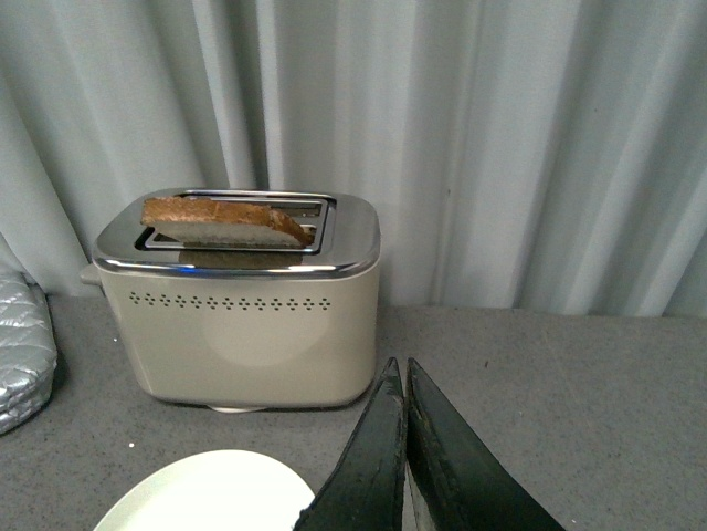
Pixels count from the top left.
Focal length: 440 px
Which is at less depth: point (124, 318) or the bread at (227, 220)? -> It's the bread at (227, 220).
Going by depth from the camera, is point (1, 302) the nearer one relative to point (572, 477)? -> Nope.
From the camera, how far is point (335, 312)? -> It's 374 mm away.
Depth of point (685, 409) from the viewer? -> Approximately 459 mm.
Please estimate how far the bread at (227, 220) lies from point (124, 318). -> They're about 167 mm apart.
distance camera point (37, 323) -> It's about 509 mm away.
